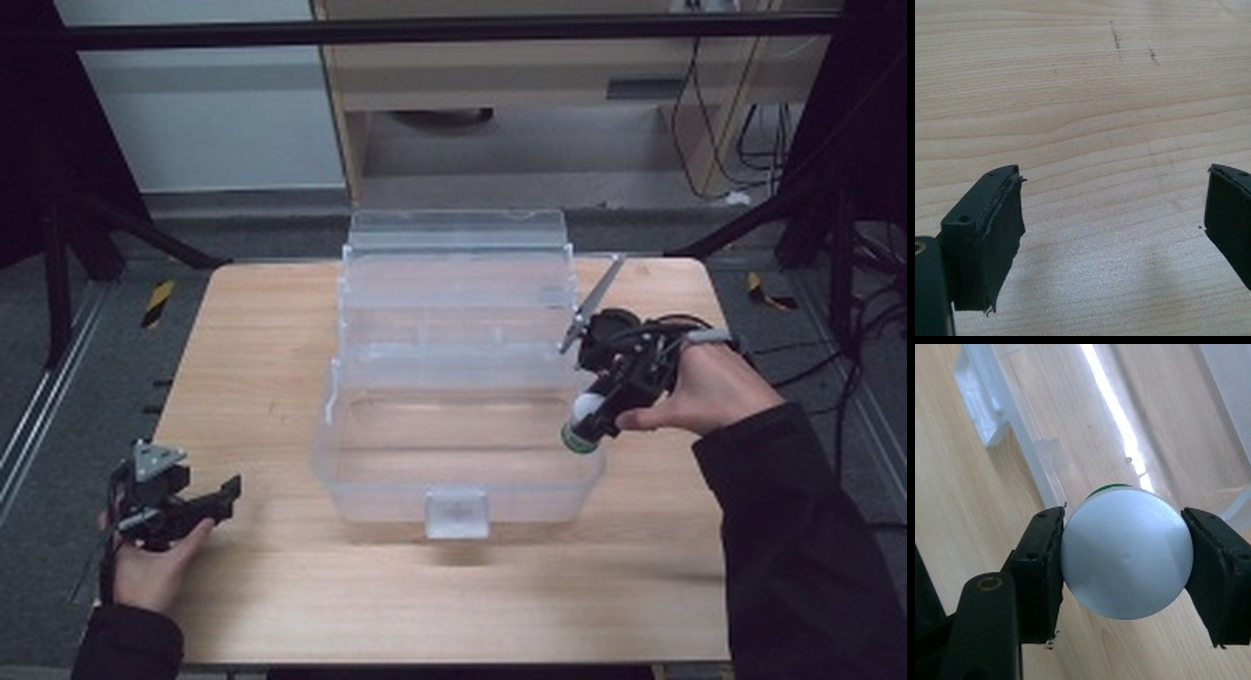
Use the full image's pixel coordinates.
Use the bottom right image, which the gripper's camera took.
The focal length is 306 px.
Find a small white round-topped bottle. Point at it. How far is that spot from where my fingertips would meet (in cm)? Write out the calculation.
Where the fingertips would meet: pixel (1120, 529), depth: about 11.2 cm
Small white round-topped bottle: pixel (1125, 553), depth: about 8.3 cm
Forward = object depth - fingertip depth = 8.3 - 11.2 = -2.9 cm
Right of the fingertips: about -0.1 cm
Down from the fingertips: about 0.5 cm
Distance = sqrt(forward^2 + right^2 + down^2) = sqrt((-2.9)^2 + (-0.1)^2 + 0.5^2) = 2.9 cm
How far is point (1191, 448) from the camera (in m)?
0.289
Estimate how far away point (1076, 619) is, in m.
0.288
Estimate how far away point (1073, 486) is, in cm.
28.9
